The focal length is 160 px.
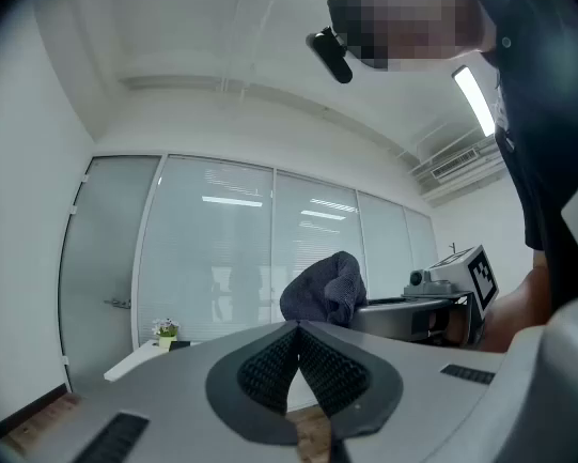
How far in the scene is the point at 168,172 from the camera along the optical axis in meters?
1.231

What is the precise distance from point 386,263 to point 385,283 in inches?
9.48

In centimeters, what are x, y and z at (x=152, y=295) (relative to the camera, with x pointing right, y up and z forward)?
(-101.9, -45.7, 94.3)

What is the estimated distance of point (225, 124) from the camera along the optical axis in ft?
5.069

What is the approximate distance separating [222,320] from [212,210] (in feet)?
2.858

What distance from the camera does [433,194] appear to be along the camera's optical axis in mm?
2254

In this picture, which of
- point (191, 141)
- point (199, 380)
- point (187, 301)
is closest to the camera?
point (199, 380)

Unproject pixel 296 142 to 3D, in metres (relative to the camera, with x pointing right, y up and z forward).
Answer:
(0.080, 1.041, 1.769)

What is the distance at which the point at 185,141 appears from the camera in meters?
1.343

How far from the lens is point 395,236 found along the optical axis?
73.14 inches

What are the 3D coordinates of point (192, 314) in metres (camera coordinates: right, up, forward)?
(-0.711, -0.599, 1.001)

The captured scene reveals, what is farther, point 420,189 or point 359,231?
point 420,189

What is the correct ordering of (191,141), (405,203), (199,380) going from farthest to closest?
(405,203) > (191,141) > (199,380)

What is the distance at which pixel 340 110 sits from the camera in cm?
177.8

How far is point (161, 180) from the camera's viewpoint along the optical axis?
1.194 metres

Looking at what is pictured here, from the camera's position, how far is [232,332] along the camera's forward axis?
3.435 ft

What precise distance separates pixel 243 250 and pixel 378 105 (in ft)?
7.721

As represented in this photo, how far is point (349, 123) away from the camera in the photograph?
81.76 inches

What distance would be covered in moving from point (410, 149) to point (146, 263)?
11.795 feet

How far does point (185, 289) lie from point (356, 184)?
2066mm

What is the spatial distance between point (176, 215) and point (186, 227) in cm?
13.4

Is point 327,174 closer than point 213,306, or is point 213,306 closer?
point 213,306
